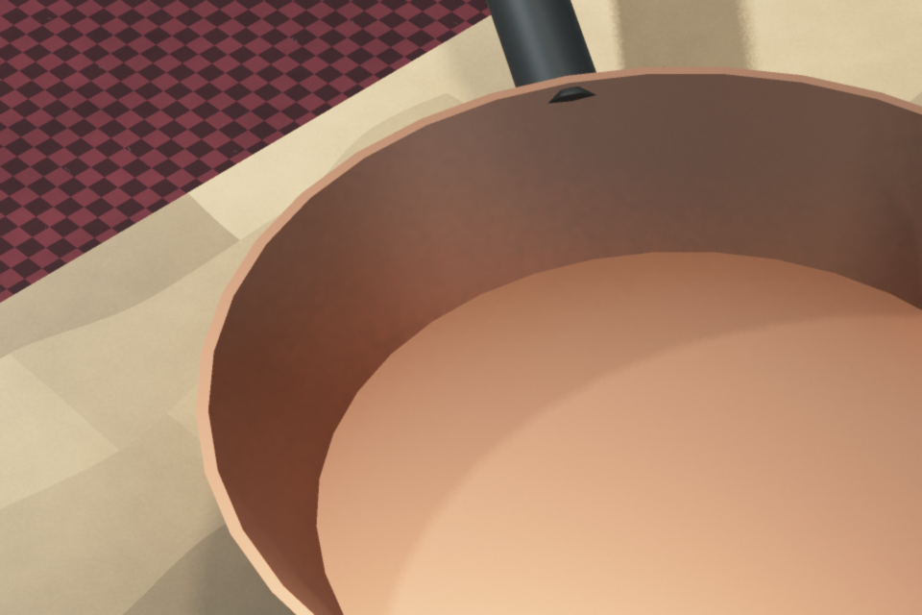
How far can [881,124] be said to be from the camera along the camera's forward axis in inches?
37.43

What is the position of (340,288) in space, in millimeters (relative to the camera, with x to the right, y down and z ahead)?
(-31, -5, 930)

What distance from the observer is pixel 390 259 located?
0.941 metres

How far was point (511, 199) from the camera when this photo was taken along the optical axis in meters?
0.958

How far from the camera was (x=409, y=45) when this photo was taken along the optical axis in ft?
7.042

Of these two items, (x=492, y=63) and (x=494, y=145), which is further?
(x=492, y=63)

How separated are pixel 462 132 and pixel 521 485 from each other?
0.101 metres

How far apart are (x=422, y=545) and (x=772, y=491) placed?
0.288 feet

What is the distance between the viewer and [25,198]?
2.050 m

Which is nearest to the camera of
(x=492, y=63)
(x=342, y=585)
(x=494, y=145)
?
(x=342, y=585)

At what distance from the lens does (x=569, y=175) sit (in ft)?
3.154

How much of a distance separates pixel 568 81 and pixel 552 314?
0.201 ft

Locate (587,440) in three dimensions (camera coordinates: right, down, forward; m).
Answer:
(0.032, 0.033, 0.917)

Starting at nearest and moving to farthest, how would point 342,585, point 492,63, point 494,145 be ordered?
point 342,585 → point 494,145 → point 492,63

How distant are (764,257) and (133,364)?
168 millimetres

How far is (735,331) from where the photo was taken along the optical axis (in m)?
0.946

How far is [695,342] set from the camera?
3.094 ft

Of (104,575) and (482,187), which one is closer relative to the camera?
(104,575)

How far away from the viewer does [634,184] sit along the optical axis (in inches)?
37.98

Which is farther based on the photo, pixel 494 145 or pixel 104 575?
pixel 494 145

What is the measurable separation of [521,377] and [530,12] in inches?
4.07

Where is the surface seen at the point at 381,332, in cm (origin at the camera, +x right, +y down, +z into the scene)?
(-2.0, 0.7, 93.9)

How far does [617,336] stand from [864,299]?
0.066 meters
